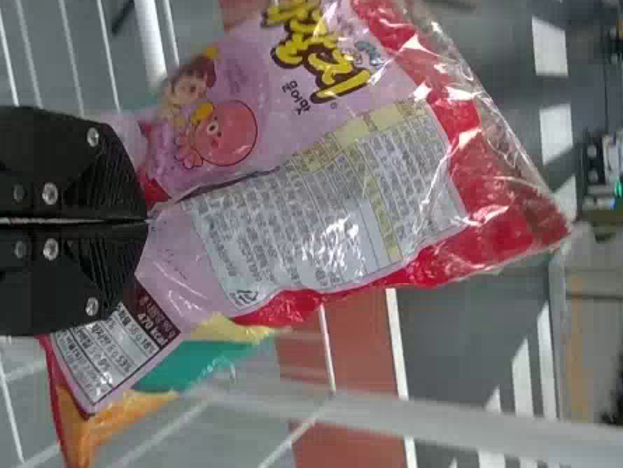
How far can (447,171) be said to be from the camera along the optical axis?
0.207m

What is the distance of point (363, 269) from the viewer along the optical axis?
0.204 meters

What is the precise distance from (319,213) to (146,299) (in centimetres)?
7.2

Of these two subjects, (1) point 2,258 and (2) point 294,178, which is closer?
(1) point 2,258

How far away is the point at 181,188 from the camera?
0.219 meters

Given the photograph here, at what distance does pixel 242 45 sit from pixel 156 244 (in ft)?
0.289

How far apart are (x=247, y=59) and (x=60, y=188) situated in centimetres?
11.2

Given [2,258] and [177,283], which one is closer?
[2,258]

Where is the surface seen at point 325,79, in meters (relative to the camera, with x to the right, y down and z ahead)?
(0.006, -0.060, 0.212)

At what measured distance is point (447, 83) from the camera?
21.7 centimetres

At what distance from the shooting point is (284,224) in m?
0.201

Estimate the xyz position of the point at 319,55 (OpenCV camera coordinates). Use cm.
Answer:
(0.3, -7.0, 21.5)

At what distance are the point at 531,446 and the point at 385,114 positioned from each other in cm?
16.7

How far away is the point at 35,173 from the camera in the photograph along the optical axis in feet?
0.412

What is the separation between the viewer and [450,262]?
20.8 cm

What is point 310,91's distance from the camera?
21.1 cm

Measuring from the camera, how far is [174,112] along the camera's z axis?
9.06 inches

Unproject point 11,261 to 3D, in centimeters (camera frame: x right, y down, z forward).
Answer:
(-6.3, 0.6, 11.7)

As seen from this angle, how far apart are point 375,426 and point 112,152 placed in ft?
0.713

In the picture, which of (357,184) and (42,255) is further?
(357,184)

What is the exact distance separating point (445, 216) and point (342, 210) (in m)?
0.040
